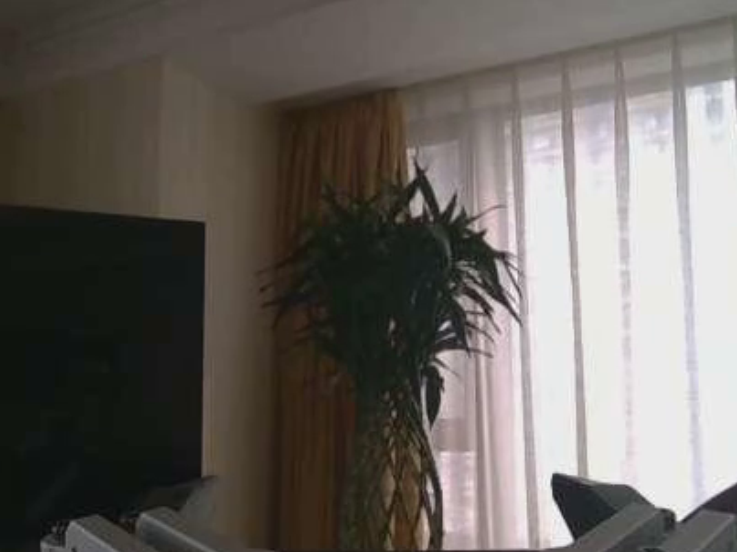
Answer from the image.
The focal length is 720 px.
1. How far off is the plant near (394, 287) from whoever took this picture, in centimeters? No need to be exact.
Approx. 191 centimeters.
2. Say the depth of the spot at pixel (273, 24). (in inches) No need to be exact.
Approx. 87 inches.
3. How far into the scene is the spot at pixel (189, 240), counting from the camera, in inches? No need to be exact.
Approx. 84 inches.
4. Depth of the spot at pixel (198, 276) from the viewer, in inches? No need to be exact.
Approx. 83 inches.
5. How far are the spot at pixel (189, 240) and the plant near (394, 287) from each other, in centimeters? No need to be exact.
Approx. 65 centimeters.
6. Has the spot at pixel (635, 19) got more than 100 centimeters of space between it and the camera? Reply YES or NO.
YES.
